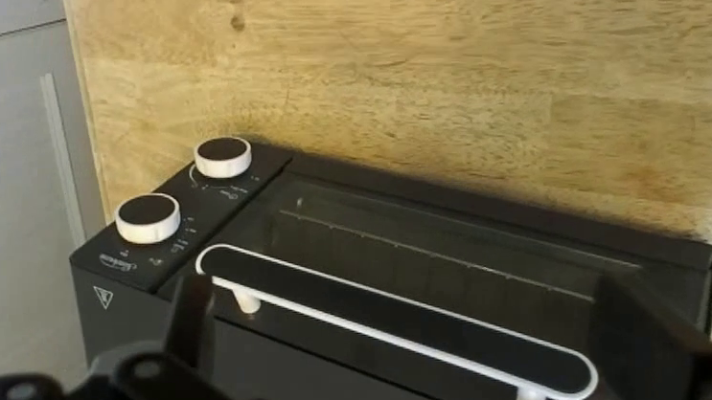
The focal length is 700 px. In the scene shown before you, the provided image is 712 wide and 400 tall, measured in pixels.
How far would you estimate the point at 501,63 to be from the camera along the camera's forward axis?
1.556 feet

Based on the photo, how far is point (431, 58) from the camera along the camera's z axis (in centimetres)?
49.3

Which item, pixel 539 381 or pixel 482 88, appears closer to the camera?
pixel 539 381

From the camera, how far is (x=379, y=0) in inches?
19.38

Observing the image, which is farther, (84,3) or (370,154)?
(84,3)

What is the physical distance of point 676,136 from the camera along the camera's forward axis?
44.9cm

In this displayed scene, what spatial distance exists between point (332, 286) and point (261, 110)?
0.26m

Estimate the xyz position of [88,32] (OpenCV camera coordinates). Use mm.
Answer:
(-245, -155, 624)

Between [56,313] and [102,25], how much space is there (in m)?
1.51

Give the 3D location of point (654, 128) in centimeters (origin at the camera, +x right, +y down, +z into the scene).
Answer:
(17.8, -4.3, 45.2)

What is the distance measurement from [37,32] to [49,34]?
35mm

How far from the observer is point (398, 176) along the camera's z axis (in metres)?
0.51

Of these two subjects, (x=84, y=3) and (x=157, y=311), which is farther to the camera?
(x=84, y=3)

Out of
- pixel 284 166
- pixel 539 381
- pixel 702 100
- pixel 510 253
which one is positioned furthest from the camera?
pixel 284 166

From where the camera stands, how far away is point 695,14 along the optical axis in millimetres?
420

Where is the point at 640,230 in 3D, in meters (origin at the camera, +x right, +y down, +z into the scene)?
(0.182, 0.020, 0.480)

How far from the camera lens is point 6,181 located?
5.542 ft

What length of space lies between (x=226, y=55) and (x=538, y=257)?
0.29m

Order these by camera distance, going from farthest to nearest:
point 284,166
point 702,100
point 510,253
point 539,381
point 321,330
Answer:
point 284,166, point 510,253, point 702,100, point 321,330, point 539,381

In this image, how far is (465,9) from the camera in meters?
0.47

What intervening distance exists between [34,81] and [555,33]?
1.58 meters

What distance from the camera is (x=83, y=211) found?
193.7 cm
